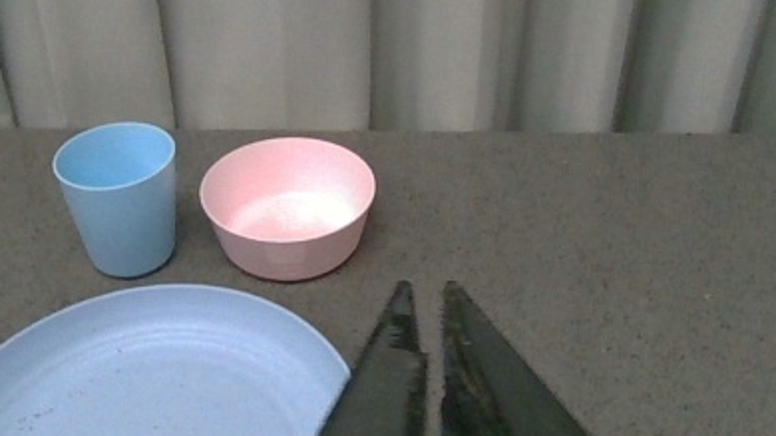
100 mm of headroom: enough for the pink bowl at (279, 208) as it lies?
yes
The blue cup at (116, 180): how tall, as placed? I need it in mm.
82 mm
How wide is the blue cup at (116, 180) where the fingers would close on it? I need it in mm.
67 mm
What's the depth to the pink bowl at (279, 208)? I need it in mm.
599 mm
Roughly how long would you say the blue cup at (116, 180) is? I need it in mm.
104 mm
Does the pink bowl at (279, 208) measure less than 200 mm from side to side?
yes
